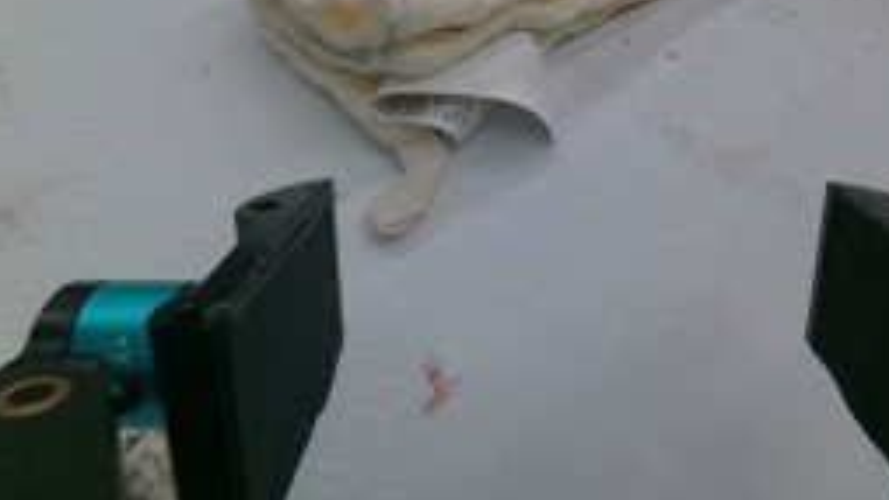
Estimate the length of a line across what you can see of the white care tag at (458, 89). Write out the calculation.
Physical span ≈ 4.2 cm
Edges: (378, 95), (542, 83)
Apparent span = √((542 - 378)² + (95 - 83)²) = 164 px
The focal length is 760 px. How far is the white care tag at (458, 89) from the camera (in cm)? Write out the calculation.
Depth = focal length × physical span / apparent span = 760 × 4.2 / 164 = 19.5 cm
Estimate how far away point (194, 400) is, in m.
0.070
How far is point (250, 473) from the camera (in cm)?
7.3
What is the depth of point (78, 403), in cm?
6.4
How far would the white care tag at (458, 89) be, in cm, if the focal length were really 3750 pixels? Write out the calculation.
Depth = focal length × physical span / apparent span = 3750 × 4.2 / 164 = 96.0 cm
